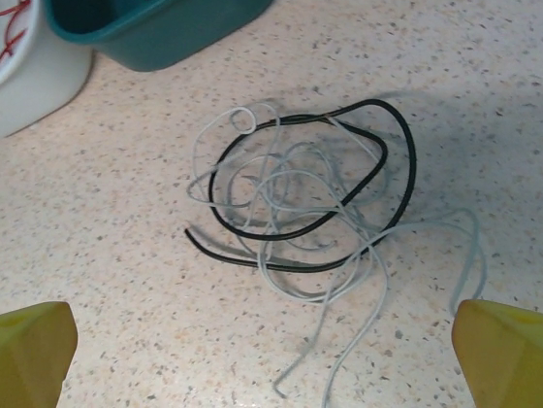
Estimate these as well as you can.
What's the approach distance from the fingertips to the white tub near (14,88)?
around 0.203 m
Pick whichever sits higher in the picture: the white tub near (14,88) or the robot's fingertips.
the white tub near (14,88)
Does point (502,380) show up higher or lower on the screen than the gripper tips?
lower
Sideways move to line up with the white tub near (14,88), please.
0.178 m left
